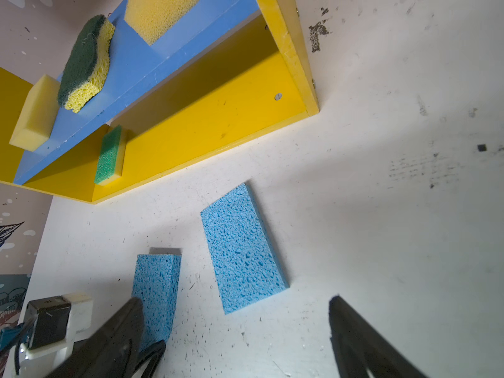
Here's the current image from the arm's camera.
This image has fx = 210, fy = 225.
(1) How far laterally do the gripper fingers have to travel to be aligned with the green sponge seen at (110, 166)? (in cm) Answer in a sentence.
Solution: Taken left-right from the claw, the green sponge seen at (110, 166) is located 25.4 cm to the left.
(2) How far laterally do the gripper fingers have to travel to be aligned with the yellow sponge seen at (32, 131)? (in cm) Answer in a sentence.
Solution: Taken left-right from the claw, the yellow sponge seen at (32, 131) is located 29.4 cm to the left.
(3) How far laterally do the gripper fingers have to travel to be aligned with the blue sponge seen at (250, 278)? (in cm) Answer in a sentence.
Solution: Taken left-right from the claw, the blue sponge seen at (250, 278) is located 1.7 cm to the right.
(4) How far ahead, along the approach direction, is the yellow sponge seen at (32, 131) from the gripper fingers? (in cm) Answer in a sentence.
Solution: The approach-axis offset between the TCP and the yellow sponge seen at (32, 131) is 25.0 cm.
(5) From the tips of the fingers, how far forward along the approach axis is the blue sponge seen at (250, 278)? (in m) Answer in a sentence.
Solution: Along the tool axis, the blue sponge seen at (250, 278) sits beyond the tool tip by 0.096 m.
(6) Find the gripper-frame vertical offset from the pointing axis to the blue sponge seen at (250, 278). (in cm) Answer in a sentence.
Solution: In the gripper frame, the vertical correction needed to align with the blue sponge seen at (250, 278) is 9.4 cm down.
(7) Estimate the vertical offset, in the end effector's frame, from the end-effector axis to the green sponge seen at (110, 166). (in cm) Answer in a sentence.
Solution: The up/down move of the end effector in its own frame that lines it up with the green sponge seen at (110, 166) is 7.5 cm down.
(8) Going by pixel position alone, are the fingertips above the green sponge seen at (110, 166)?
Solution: No.
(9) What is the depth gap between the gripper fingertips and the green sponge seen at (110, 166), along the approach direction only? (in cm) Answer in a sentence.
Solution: The remaining forward travel before the fingers are even with the green sponge seen at (110, 166) is 34.6 cm.
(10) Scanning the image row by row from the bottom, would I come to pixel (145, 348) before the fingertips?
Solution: Yes.
